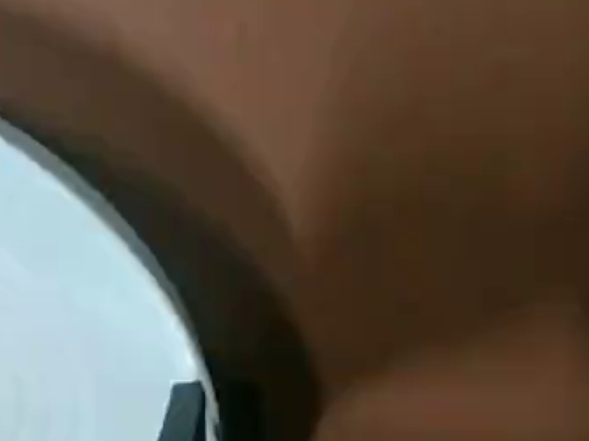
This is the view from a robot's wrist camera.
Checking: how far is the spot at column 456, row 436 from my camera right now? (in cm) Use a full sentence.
The depth of the spot at column 456, row 436 is 16.9 cm.
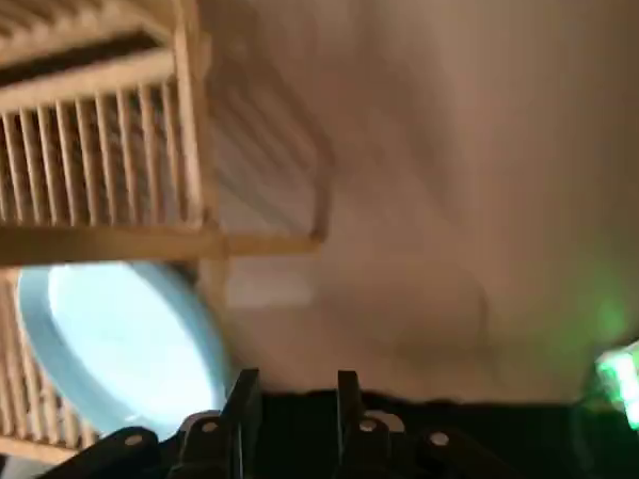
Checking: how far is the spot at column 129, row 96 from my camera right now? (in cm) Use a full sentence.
The depth of the spot at column 129, row 96 is 33.2 cm.
